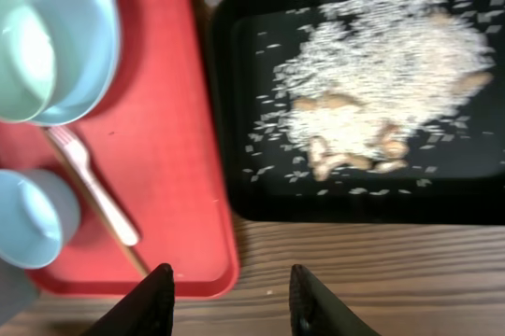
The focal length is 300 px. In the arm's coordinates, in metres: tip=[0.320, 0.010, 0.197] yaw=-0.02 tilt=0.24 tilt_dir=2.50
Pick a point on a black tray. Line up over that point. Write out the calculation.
Black tray: at (478, 192)
Where the gripper would land: (274, 144)
Error right in the image ≈ 0.177 m
Error up in the image ≈ -0.032 m
Image right, in the arm's axes = (cos(yaw), sin(yaw)) = (cos(-0.02), sin(-0.02)) = (1.000, -0.020)
Image up, in the arm's axes = (-sin(yaw), cos(yaw)) = (0.020, 1.000)
Move = error right · image right + error up · image up = 0.177 · (1.000, -0.020) + (-0.032) · (0.020, 1.000) = (0.176, -0.036) m
New position = tip + move = (0.320, 0.010) + (0.176, -0.036) = (0.496, -0.026) m
Length of the move = √(0.176² + (-0.036)²) = 0.180 m
Lined up before the move (within 0.02 m)? 0.180 ≥ 0.02, so no
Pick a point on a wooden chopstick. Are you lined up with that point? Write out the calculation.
Wooden chopstick: at (128, 251)
Where the gripper would land: (274, 144)
Error right in the image ≈ -0.166 m
Error up in the image ≈ -0.141 m
Image right, in the arm's axes = (cos(yaw), sin(yaw)) = (cos(-0.02), sin(-0.02)) = (1.000, -0.020)
Image up, in the arm's axes = (-sin(yaw), cos(yaw)) = (0.020, 1.000)
Move = error right · image right + error up · image up = -0.166 · (1.000, -0.020) + (-0.141) · (0.020, 1.000) = (-0.169, -0.138) m
New position = tip + move = (0.320, 0.010) + (-0.169, -0.138) = (0.151, -0.128) m
Length of the move = √((-0.169)² + (-0.138)²) = 0.218 m
Lined up (within 0.02 m)? 0.218 ≥ 0.02, so no
